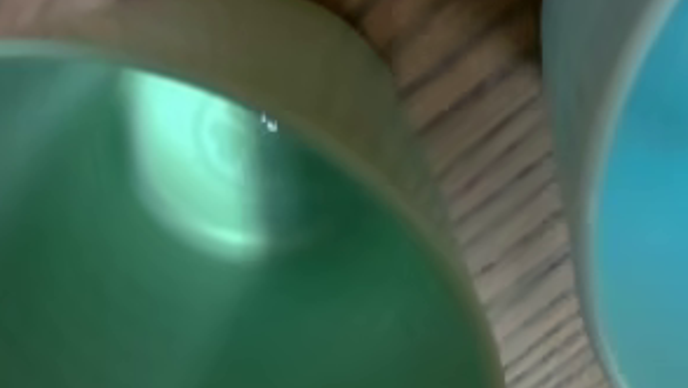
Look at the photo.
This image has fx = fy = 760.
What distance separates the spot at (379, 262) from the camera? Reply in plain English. The camera is 14.3 cm from the spot at (379, 262).
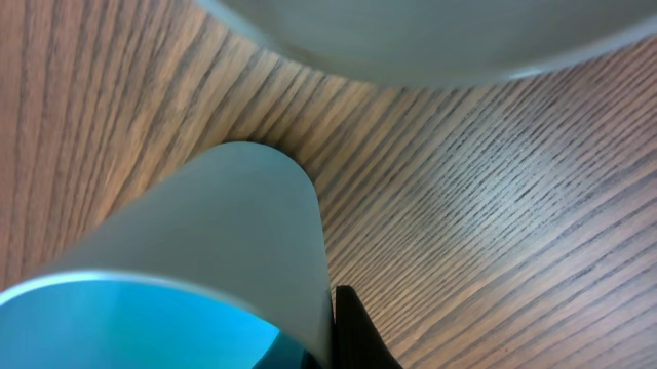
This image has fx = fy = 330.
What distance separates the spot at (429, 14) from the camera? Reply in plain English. The camera is 10.4 cm from the spot at (429, 14).
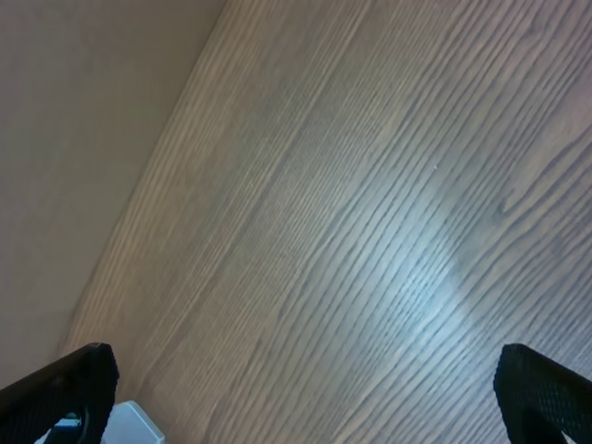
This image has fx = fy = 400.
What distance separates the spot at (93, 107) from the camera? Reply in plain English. The camera is 41.6 cm from the spot at (93, 107).
